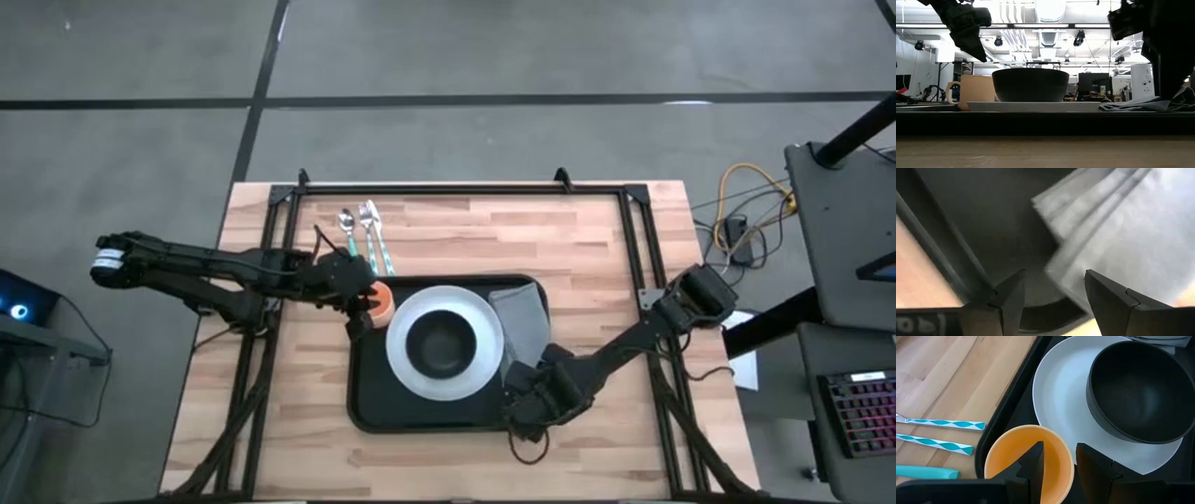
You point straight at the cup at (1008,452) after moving 5.2 cm left and 3.2 cm down.
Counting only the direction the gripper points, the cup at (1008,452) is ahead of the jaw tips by 4.4 cm.
